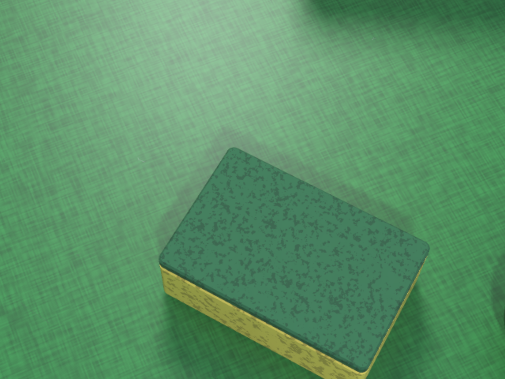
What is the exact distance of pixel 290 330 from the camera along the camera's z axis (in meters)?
0.460

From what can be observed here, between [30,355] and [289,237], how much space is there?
5.36 inches

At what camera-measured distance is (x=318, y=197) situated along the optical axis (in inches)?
19.24

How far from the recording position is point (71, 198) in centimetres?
53.2

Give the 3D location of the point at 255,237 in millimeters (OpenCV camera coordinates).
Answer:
(1, 22, 479)

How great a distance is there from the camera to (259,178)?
1.617ft

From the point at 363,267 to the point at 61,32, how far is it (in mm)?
224

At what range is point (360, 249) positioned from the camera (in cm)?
47.7

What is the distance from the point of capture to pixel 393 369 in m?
0.494

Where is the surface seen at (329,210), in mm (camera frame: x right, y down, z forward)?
(36, 10, 486)

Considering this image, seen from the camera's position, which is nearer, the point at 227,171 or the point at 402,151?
the point at 227,171

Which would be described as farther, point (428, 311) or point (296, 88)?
point (296, 88)

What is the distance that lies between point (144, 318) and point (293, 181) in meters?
0.099

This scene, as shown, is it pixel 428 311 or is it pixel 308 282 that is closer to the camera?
pixel 308 282

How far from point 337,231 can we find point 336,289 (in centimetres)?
2.8

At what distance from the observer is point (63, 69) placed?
0.567 metres

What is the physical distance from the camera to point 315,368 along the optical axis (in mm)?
484
